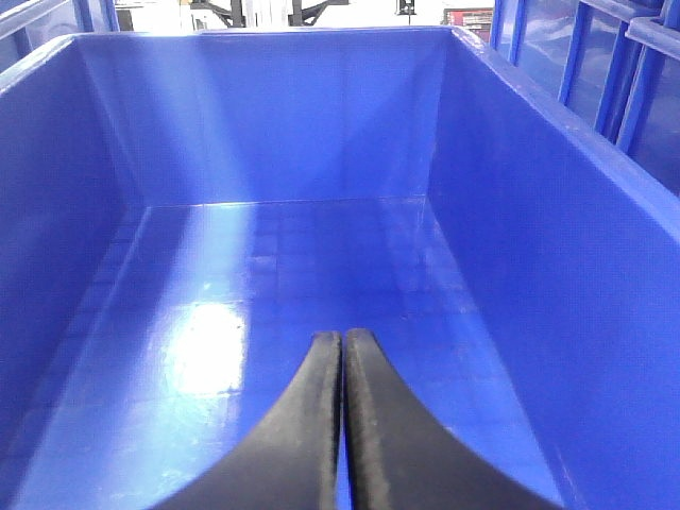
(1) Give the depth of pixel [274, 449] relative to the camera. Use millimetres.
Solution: Roughly 72 mm.
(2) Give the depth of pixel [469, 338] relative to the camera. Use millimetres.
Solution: Roughly 376 mm.
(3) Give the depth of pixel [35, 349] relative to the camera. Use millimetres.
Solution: Roughly 344 mm.
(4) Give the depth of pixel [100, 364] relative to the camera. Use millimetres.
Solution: Roughly 361 mm.
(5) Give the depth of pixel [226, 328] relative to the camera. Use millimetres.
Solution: Roughly 389 mm.
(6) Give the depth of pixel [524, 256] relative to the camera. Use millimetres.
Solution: Roughly 314 mm.
